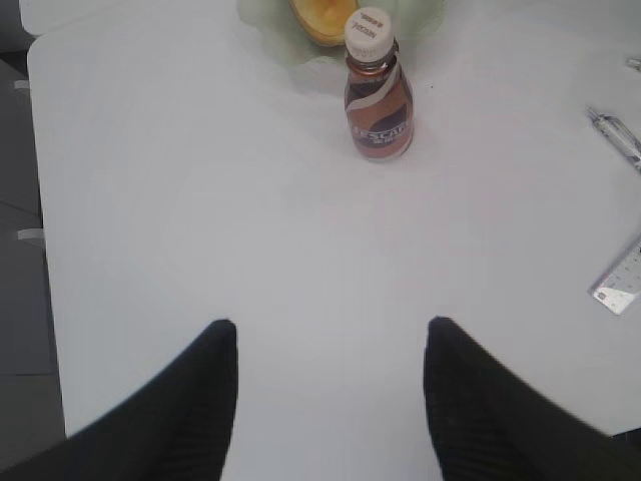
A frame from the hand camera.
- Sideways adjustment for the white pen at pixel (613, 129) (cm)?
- right: 25 cm
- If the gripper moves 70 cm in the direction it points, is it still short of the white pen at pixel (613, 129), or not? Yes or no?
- no
